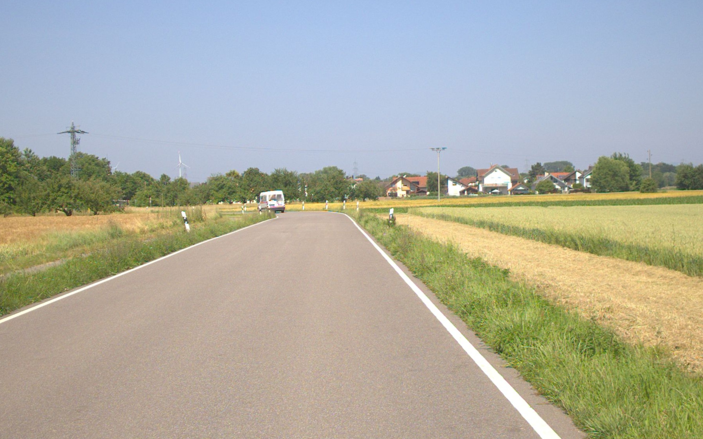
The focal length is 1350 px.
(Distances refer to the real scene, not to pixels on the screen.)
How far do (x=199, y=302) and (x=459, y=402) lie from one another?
936cm

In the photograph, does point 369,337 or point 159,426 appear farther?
point 369,337

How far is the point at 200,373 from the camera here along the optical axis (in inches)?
439

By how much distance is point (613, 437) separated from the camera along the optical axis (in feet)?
26.5

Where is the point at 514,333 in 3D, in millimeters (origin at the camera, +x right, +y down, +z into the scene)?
(1554, 1077, 12847)

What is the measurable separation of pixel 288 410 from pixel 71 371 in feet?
9.83

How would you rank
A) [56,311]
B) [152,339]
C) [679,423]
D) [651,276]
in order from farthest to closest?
[651,276], [56,311], [152,339], [679,423]

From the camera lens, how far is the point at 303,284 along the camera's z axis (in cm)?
2194

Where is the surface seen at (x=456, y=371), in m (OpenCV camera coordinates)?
(0.89, 1.28, 11.47)

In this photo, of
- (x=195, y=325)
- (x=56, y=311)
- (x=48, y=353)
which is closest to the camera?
(x=48, y=353)

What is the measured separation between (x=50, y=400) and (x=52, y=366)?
88.7 inches

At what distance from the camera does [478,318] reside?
51.5 ft

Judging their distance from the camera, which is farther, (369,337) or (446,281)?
(446,281)

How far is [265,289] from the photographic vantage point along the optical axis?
2071cm

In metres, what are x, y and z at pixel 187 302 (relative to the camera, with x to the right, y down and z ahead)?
(-2.29, 1.15, 18.82)

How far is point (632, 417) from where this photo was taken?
8.21 meters

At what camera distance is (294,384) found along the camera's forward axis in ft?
34.5

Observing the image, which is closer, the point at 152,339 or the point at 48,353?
the point at 48,353

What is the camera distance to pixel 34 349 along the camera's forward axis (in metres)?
13.6

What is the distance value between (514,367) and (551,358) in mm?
705

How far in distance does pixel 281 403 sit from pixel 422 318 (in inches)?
261

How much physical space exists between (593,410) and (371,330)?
235 inches

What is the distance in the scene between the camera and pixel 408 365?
11.9 m
